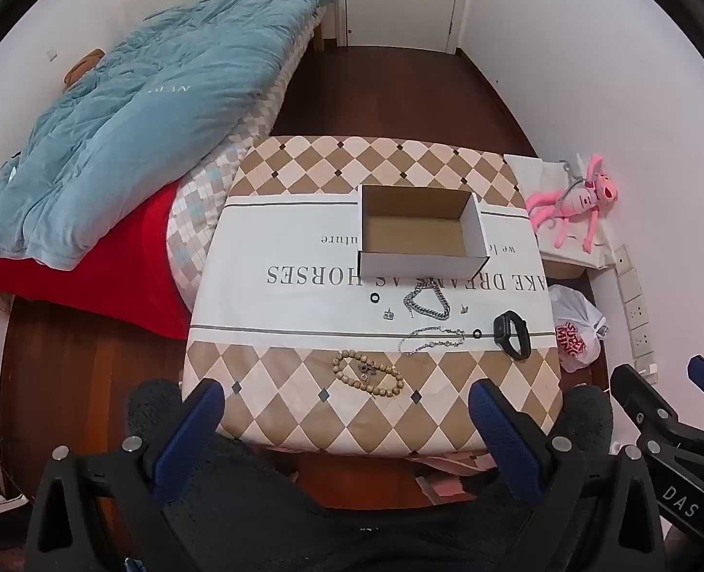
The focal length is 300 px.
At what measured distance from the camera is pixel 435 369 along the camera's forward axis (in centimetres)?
37.5

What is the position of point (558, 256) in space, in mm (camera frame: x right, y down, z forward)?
(618, -93, 735)

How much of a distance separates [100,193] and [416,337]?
21.44 inches

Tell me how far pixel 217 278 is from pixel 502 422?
44.0cm

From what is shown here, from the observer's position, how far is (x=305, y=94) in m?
1.388

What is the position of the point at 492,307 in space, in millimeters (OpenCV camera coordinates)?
(211, 31, 412)

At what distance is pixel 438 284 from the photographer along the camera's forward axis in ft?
1.400

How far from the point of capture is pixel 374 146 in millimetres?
551

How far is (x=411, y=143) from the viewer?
1.829ft

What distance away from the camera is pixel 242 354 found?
1.253 feet

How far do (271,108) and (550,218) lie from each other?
35.36 inches

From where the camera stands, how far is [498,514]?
0.815ft

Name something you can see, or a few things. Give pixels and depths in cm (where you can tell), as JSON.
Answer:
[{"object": "cloth-covered table", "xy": [294, 401], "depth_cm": 35.7}, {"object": "black wristband", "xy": [513, 336], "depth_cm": 39.2}, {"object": "red sheet", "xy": [100, 275], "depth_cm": 46.0}, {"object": "wooden bead bracelet", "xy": [368, 377]}, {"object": "thin silver bracelet", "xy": [432, 339]}, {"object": "thick silver chain", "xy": [427, 302]}]

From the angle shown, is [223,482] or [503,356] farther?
[503,356]

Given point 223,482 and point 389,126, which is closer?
point 223,482

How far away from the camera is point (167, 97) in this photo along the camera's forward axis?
39.9cm

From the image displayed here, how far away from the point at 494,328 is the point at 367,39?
2327 millimetres

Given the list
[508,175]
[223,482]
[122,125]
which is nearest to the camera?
[223,482]
